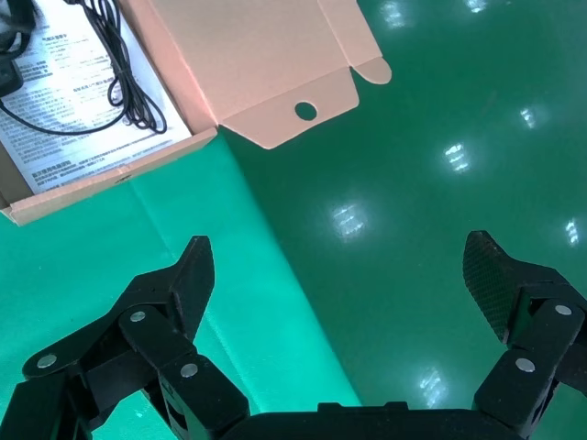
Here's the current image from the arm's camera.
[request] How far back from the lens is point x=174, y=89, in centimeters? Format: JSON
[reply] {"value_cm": 41}
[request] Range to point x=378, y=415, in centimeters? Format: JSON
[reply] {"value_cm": 7}
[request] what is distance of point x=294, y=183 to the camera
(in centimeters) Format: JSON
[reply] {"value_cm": 48}
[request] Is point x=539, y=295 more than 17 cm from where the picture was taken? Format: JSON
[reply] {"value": false}
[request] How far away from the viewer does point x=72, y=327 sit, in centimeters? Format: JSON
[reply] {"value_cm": 34}
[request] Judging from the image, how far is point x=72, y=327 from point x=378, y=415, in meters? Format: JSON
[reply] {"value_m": 0.34}
